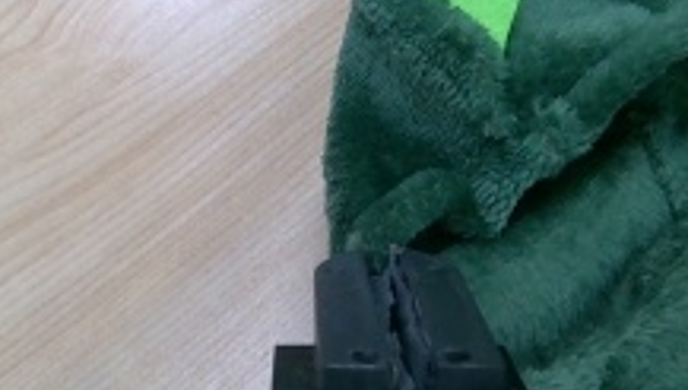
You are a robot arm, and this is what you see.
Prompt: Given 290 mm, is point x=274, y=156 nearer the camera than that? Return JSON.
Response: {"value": true}

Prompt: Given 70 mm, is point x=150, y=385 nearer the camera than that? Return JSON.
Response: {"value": false}

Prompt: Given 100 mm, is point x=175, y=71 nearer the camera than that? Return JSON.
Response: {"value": false}

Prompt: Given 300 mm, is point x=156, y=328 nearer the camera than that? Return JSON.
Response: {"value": true}

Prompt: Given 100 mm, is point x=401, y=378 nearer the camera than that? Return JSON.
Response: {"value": true}

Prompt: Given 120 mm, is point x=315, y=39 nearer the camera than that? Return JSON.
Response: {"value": false}

